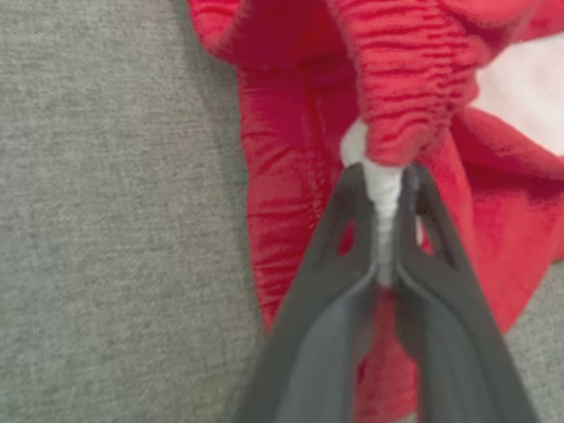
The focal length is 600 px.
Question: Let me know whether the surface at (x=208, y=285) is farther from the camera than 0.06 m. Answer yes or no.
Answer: yes

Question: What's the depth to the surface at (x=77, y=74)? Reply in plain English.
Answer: The distance between the lens and the surface at (x=77, y=74) is 0.136 m.

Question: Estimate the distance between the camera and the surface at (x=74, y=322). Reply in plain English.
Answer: The surface at (x=74, y=322) has a depth from the camera of 0.117 m.

